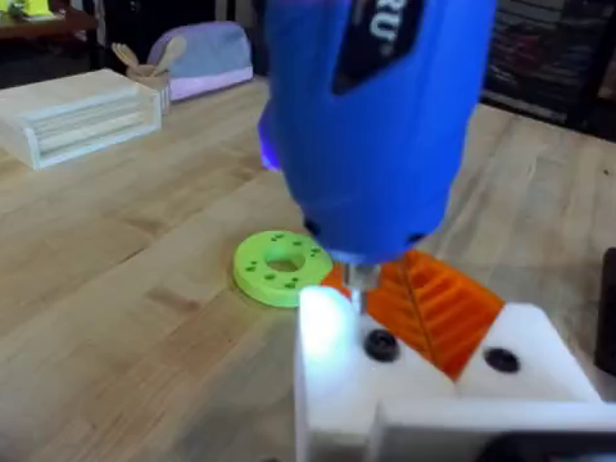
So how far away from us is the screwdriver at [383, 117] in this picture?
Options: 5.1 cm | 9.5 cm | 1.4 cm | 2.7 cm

9.5 cm

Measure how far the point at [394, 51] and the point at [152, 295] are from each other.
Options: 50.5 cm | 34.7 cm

34.7 cm

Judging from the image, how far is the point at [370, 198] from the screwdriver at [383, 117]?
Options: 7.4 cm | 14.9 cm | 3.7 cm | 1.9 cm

1.9 cm

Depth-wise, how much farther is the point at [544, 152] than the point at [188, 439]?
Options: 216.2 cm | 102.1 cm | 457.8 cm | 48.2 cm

48.2 cm

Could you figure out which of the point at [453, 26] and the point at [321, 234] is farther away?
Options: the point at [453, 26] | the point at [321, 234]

the point at [321, 234]

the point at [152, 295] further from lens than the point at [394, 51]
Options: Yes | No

Yes

